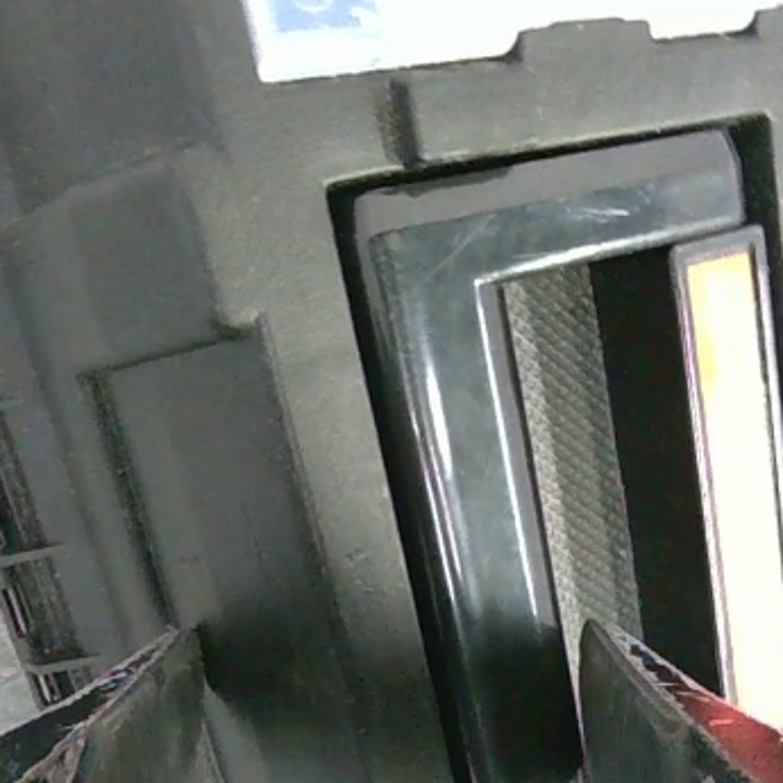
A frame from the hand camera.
Report fingertip-to-handle seen at 443,482 range. Roughly is fine.
3 centimetres
